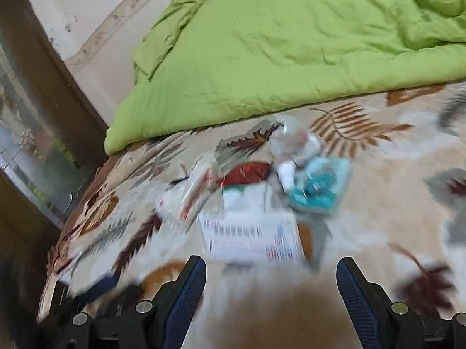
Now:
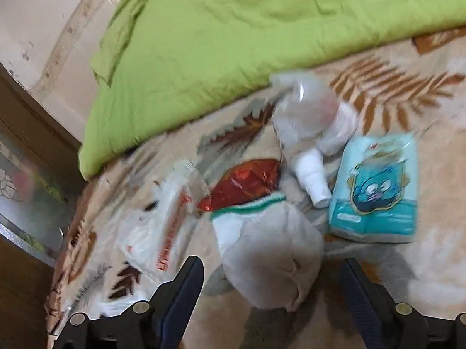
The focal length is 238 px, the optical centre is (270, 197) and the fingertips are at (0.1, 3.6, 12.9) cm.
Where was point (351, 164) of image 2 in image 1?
[308, 171]
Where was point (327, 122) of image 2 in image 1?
[300, 147]
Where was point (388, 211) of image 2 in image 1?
[321, 197]
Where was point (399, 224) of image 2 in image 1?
[326, 204]
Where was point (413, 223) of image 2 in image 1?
[334, 206]
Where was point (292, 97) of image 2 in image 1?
[280, 129]
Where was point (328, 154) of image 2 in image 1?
[299, 165]
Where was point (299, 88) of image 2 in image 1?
[284, 126]
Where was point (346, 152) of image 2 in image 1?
[308, 164]
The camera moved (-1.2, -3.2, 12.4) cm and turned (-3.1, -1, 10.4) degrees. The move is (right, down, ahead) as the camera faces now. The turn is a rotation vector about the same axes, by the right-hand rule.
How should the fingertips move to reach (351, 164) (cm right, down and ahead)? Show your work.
In image 1: (308, 171)
Lens distortion: too large to triangulate
Estimated depth ≈ 15.6 cm
Right of the camera ≈ 5.5 cm
Down from the camera ≈ -2.3 cm
Offset = (right, down, depth) - fingertips = (5.5, -2.3, 15.6) - (0.1, 3.6, 12.9) = (5.4, -5.9, 2.7) cm
If I closed now, would that point be between the fingertips? no
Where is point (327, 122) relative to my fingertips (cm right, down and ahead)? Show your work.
In image 1: (300, 147)
Lens distortion: too large to triangulate
Estimated depth ≈ 15.5 cm
Right of the camera ≈ 3.9 cm
Down from the camera ≈ -5.2 cm
Offset = (right, down, depth) - fingertips = (3.9, -5.2, 15.5) - (0.1, 3.6, 12.9) = (3.8, -8.8, 2.6) cm
If I closed now, would that point be between the fingertips? no
